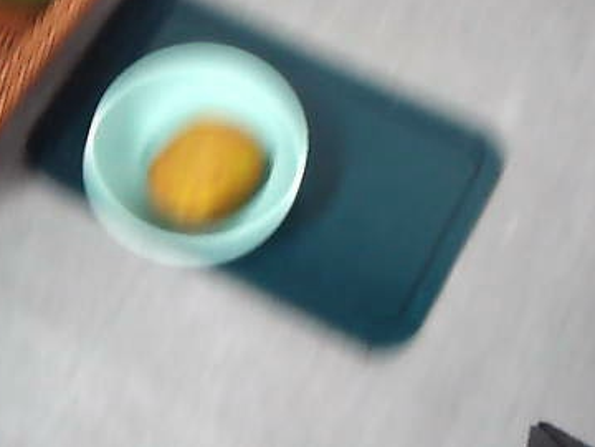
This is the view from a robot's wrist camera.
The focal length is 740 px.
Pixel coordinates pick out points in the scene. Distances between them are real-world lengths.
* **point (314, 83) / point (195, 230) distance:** 13 centimetres
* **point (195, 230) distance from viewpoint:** 42 centimetres
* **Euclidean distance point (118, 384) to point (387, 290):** 17 centimetres
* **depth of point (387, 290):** 44 centimetres
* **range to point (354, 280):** 44 centimetres
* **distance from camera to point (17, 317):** 43 centimetres
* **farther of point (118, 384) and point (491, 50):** point (491, 50)
